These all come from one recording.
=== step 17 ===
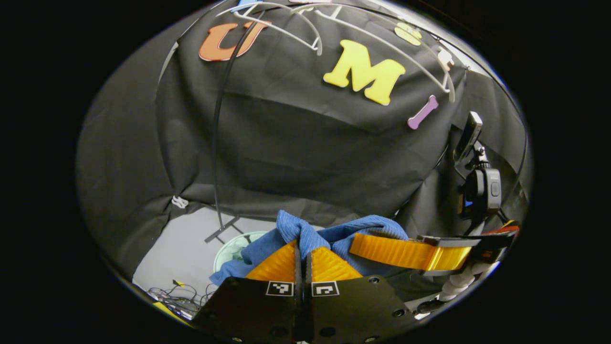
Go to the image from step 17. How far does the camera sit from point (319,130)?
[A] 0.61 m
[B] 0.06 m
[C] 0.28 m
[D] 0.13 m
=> [A] 0.61 m
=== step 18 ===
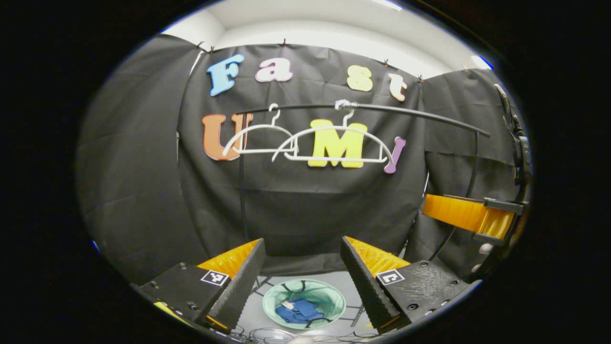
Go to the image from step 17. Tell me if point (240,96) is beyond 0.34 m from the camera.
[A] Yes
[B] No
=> [A] Yes
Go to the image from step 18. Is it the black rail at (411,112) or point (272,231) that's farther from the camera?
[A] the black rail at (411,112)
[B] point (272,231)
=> [B] point (272,231)
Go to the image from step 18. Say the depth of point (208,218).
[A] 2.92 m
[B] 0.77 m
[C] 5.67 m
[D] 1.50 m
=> [B] 0.77 m
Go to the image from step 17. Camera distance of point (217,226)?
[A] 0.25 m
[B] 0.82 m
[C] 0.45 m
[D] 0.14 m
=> [B] 0.82 m
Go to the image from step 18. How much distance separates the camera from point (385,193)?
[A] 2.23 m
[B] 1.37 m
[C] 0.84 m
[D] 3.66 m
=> [C] 0.84 m
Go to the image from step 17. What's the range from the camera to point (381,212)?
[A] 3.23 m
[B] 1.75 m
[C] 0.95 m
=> [C] 0.95 m
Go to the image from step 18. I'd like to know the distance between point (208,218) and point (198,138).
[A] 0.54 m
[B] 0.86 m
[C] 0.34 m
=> [A] 0.54 m
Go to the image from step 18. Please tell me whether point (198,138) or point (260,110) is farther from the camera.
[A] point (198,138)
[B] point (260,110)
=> [A] point (198,138)
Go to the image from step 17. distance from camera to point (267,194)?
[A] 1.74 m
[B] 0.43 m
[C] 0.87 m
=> [C] 0.87 m
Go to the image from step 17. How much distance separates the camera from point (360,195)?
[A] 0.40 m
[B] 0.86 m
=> [B] 0.86 m
